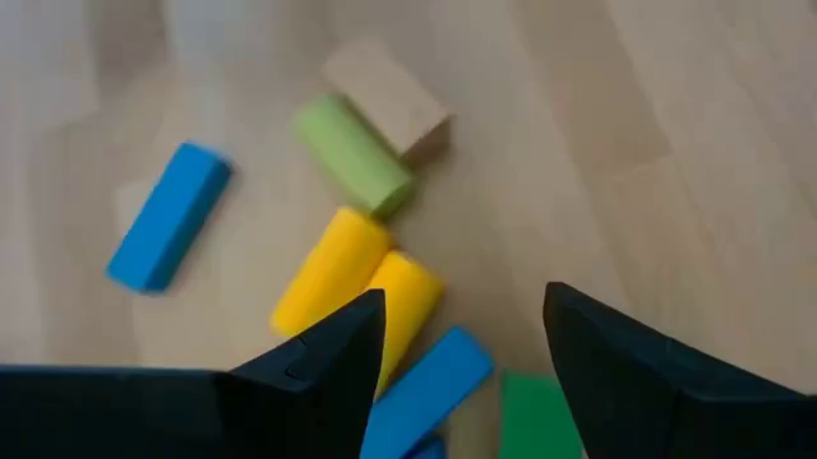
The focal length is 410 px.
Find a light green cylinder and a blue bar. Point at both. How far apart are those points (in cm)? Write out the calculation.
Light green cylinder: at (350, 151), depth ~ 18.3 cm
Blue bar: at (155, 246), depth ~ 19.7 cm
Difference in the image plane ~ 10.5 cm
Depth difference = 19.7 - 18.3 = 1.4 cm
Straight-line distance = sqrt(difference in the image plane**2 + depth difference**2) = sqrt(10.5**2 + 1.4**2) = 10.6 cm
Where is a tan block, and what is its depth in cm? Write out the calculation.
Pixel: (389, 97)
Opposite edges: (342, 46), (438, 150)
Apparent span = sqrt((438 - 342)**2 + (150 - 46)**2) = 142 px
Actual span ~ 6.7 cm
Depth = focal length * actual span / apparent span = 410 * 6.7 / 142 = 19.3 cm
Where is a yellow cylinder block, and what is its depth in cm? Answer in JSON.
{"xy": [345, 259], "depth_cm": 17.9}
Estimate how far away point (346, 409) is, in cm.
7.0
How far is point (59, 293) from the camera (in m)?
0.212
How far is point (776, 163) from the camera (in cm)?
19.3
